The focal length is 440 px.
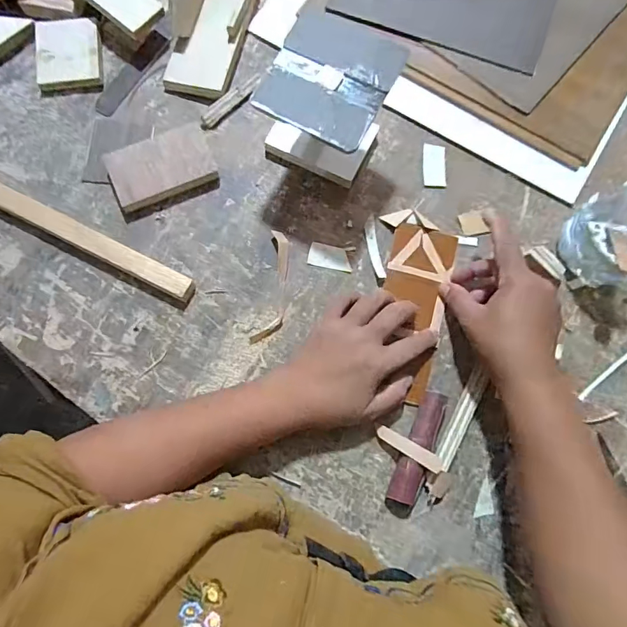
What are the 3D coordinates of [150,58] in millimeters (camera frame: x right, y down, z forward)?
(-185, -285, 467)

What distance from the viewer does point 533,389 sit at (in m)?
0.352

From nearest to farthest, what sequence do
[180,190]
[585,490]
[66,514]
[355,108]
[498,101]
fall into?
[66,514]
[585,490]
[355,108]
[180,190]
[498,101]

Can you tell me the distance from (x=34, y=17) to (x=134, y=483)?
1.677 feet

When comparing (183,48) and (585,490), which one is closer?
(585,490)

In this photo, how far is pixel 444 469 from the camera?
40.4 centimetres

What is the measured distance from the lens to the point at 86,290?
16.48 inches

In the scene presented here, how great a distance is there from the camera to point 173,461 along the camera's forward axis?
0.338 m

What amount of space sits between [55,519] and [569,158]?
560 mm

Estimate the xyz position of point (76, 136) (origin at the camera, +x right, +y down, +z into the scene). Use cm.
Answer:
(-26.0, -19.2, 44.6)

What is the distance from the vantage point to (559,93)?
0.493 m

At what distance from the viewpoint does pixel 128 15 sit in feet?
1.418

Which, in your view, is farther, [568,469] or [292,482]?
[292,482]

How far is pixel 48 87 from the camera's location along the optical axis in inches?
17.57

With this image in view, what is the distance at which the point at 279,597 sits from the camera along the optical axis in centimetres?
21.2

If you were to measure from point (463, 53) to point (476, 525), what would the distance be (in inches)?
19.04

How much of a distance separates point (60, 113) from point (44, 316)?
228 mm

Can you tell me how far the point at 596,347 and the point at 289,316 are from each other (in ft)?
0.970

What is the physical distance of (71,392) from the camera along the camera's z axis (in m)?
0.397

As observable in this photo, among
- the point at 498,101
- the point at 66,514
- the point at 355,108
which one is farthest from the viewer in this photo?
the point at 498,101

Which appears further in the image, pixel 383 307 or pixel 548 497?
pixel 383 307

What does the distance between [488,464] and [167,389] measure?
0.303m

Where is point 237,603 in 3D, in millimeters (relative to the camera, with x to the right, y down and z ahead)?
(-36, 132, 197)
